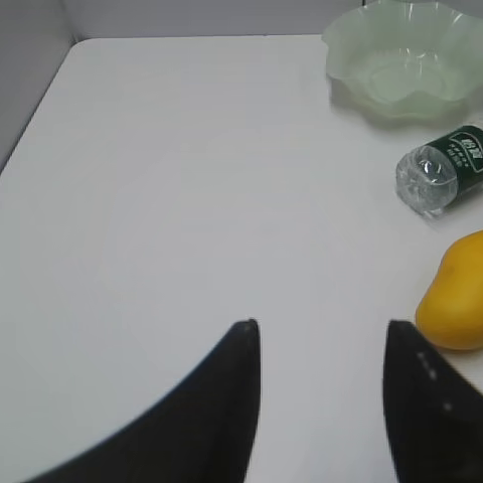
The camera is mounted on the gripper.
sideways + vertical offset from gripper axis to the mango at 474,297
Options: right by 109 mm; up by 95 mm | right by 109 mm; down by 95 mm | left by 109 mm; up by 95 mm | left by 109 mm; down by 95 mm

right by 109 mm; down by 95 mm

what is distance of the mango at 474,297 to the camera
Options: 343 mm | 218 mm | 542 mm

343 mm

